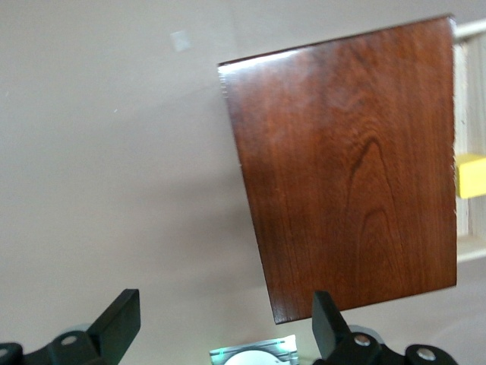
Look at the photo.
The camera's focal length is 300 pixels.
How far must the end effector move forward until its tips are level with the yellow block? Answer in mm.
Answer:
Approximately 243 millimetres
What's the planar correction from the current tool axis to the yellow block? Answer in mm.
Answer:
Right 317 millimetres / up 69 millimetres
